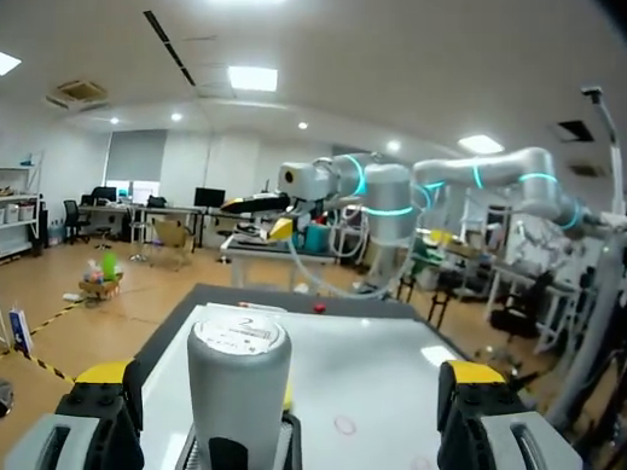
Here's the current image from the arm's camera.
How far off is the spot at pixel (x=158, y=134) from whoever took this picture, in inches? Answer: 175.6 in
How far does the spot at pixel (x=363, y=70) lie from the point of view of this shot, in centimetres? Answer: 238.7 cm
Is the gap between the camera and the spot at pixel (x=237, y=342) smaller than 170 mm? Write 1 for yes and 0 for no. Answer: 1
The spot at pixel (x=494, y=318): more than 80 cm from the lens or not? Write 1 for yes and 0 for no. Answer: 1
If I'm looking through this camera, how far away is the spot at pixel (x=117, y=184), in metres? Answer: 4.331 m
